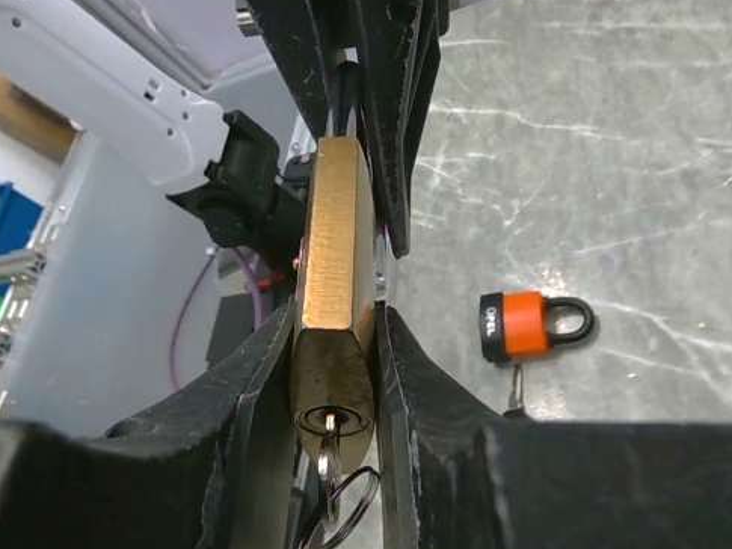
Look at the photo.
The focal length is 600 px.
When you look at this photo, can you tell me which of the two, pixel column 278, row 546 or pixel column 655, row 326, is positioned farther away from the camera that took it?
Pixel column 655, row 326.
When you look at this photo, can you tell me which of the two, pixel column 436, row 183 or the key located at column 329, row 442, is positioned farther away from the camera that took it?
Pixel column 436, row 183.
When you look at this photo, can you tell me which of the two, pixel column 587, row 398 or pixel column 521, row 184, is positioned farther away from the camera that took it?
Pixel column 521, row 184.
